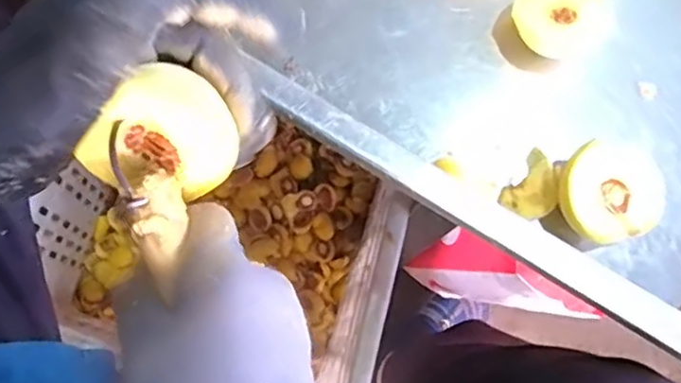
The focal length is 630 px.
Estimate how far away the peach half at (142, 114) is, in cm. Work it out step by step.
Opposite edges: (191, 70), (109, 187)
Physical size: about 6.0 cm
Size in pixels = sqrt((191 - 109)^2 + (187 - 70)^2) = 143 px
Distance from the camera = focal length * physical size / size in pixels = 630 * 6.0 / 143 = 26.4 cm
